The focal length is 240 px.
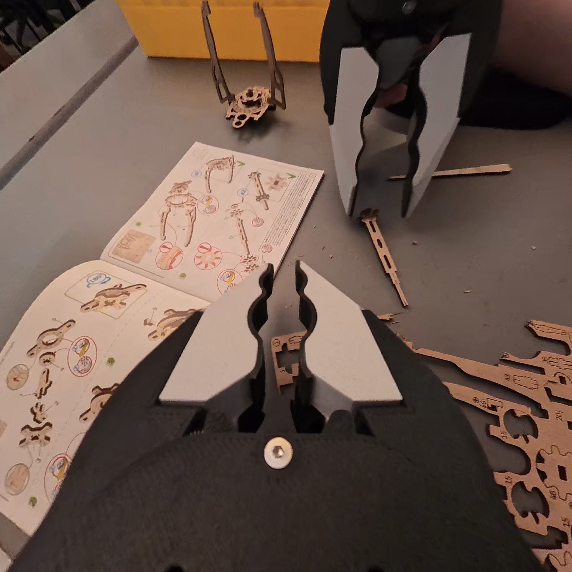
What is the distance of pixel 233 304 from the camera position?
9.9 centimetres

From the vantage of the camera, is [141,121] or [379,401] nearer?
[379,401]

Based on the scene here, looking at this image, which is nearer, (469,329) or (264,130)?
(469,329)

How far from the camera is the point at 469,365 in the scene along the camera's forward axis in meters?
0.143

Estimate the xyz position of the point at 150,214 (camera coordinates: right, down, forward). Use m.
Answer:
(-0.121, -0.064, 0.216)

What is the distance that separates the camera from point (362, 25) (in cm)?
14.6

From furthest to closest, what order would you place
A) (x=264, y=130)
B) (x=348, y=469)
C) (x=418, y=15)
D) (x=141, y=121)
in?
(x=141, y=121) → (x=264, y=130) → (x=418, y=15) → (x=348, y=469)

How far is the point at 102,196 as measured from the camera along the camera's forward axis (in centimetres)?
22.9

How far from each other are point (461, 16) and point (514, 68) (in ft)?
0.521

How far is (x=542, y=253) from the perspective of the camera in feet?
0.582

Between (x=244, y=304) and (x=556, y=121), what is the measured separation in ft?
1.139

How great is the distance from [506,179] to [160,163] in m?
0.324

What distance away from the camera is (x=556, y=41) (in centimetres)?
19.6

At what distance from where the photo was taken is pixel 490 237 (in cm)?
18.6

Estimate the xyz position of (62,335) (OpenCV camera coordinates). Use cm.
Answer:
(-14.4, 3.2, 15.5)

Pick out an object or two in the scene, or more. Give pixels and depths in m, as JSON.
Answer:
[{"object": "yellow box", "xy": [222, 28], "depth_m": 0.294}, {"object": "partly built wooden model", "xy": [247, 102], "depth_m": 0.252}, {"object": "open instruction booklet", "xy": [198, 222], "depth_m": 0.208}]

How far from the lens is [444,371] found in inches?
5.80
